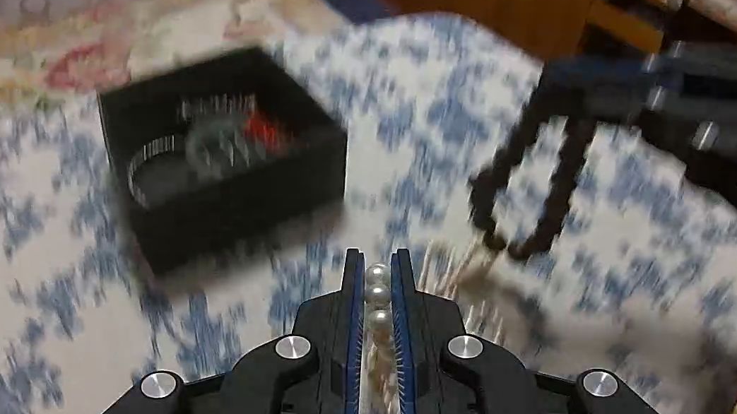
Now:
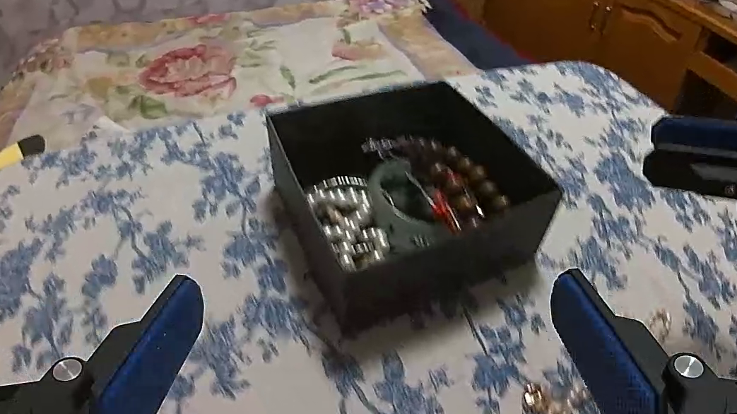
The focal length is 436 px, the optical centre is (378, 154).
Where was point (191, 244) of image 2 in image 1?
[48, 213]
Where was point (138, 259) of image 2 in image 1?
[9, 231]
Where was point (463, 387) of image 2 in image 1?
[259, 318]
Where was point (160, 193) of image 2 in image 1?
[28, 174]
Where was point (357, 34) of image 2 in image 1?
[247, 14]
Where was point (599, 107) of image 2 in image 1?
[445, 56]
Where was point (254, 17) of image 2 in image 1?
[150, 7]
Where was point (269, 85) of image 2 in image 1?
hidden
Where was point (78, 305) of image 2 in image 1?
out of view
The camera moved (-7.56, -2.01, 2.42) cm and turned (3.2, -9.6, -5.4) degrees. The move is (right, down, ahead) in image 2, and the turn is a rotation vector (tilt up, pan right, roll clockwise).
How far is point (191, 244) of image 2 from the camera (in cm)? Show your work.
Same point in image 1: (48, 213)
Lens distortion: too large to triangulate
Depth ~ 24.4 cm
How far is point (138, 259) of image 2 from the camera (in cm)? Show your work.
Same point in image 1: (9, 231)
Lens distortion: too large to triangulate
Depth ~ 23.0 cm
